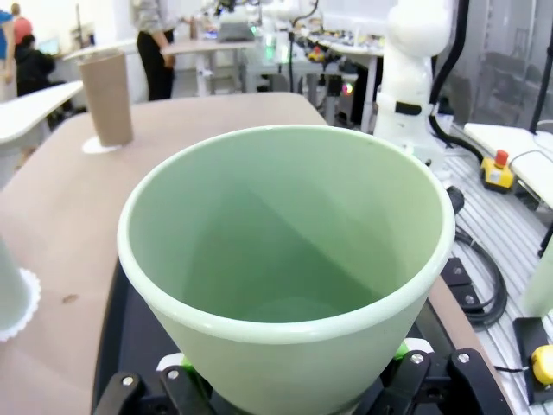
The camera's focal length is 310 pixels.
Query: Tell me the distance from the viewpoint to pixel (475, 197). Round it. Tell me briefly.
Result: Seen from the camera, pixel (475, 197) lies at a depth of 26 inches.
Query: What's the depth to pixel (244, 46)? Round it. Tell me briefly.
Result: In this image, the depth of pixel (244, 46) is roughly 62 inches.
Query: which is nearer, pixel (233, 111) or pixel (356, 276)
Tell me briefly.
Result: Pixel (233, 111) and pixel (356, 276) differ in depth, and the closer of them is pixel (356, 276).
